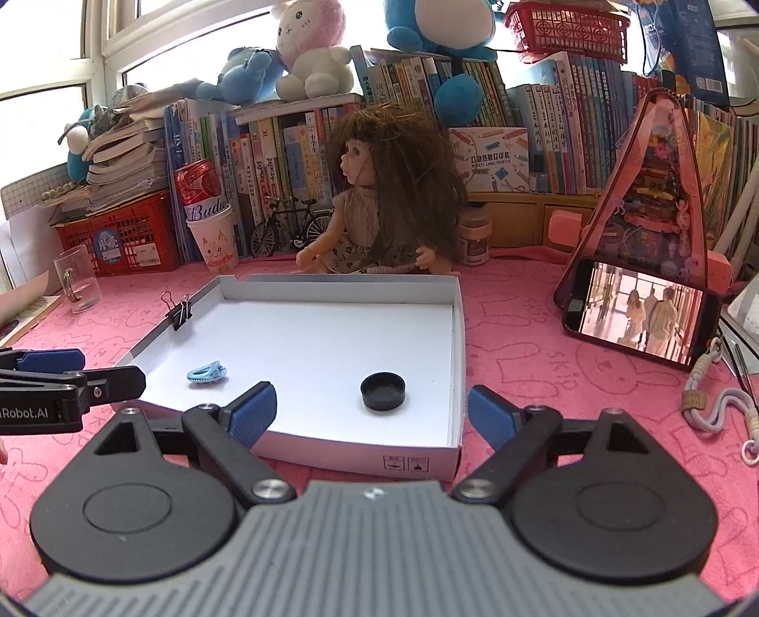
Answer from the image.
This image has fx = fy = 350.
Tap the black round cap at column 383, row 390 on its right side, camera view. Does the black round cap at column 383, row 390 end up farther or closer, relative to the light blue hair clip at column 207, row 373?
A: closer
B: farther
A

Scanning the picture right to left like Arabic text, which would you reach first, the black binder clip at column 178, row 312 or the black round cap at column 383, row 390?
A: the black binder clip
B: the black round cap
B

